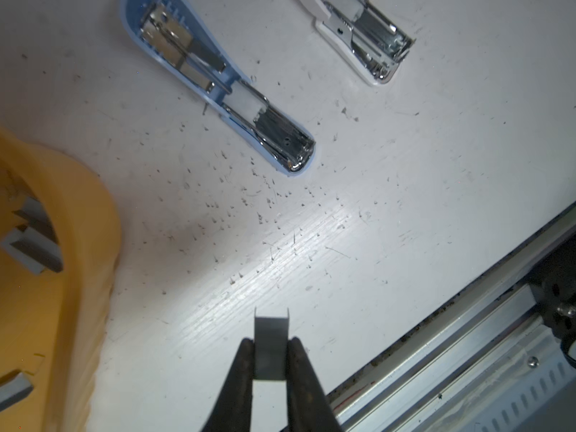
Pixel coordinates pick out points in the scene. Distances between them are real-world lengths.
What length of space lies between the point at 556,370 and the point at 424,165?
0.23m

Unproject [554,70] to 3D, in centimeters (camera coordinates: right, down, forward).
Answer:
(19.6, -10.1, 19.5)

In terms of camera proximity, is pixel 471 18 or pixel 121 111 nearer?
pixel 121 111

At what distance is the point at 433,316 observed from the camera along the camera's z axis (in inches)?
8.10

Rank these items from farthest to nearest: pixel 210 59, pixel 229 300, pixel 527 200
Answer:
pixel 527 200, pixel 229 300, pixel 210 59

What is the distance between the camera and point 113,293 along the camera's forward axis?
139mm

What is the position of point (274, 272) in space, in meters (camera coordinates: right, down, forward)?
(-0.010, 0.035, 0.163)

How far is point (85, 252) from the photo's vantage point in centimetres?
7.8

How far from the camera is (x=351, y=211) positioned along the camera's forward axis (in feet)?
0.56

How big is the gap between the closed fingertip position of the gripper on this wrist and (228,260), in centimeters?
7.0

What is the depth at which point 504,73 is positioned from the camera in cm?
18.4

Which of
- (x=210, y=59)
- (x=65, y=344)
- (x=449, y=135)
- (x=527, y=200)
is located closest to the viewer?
(x=65, y=344)

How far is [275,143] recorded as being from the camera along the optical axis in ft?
0.45

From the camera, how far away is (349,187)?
16.8cm

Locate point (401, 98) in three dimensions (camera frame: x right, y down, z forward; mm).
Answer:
(75, -73, 167)

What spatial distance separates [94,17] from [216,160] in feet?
0.30

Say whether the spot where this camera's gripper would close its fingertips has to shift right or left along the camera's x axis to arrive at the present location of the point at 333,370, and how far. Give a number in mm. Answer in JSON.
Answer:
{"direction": "right", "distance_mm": 42}

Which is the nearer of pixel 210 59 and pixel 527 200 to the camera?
pixel 210 59

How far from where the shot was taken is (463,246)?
0.656 feet

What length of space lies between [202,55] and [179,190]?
0.07 meters

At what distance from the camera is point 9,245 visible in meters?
0.11

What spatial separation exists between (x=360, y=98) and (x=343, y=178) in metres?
0.05

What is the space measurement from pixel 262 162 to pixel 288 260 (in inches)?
2.46

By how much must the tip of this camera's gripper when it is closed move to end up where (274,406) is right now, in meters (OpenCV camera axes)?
(-0.002, 0.081, 0.085)

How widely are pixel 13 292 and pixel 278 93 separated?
0.18 meters

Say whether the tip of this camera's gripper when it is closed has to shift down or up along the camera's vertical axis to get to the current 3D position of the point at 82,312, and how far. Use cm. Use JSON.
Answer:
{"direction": "up", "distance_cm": 1.7}
